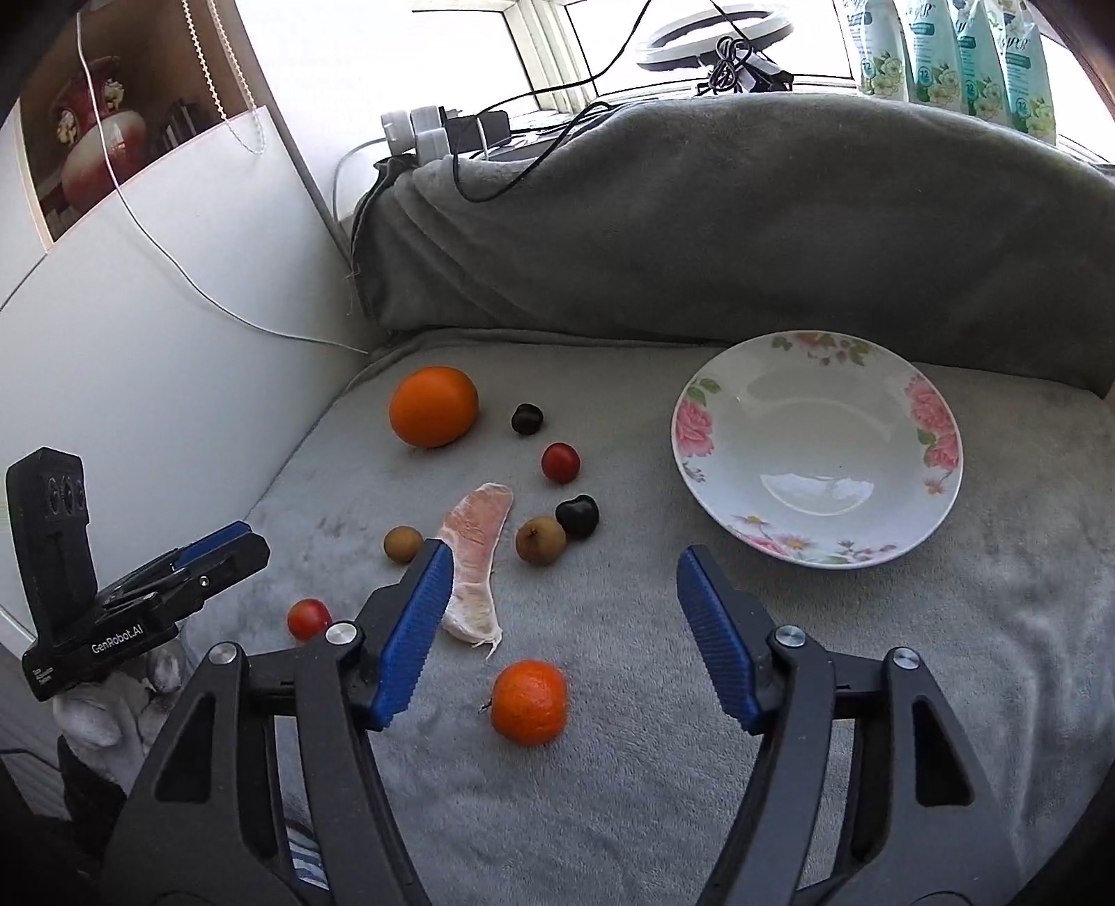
The physical width of the brown fruit at pixel (x=540, y=542) comes out to 2.8 centimeters.
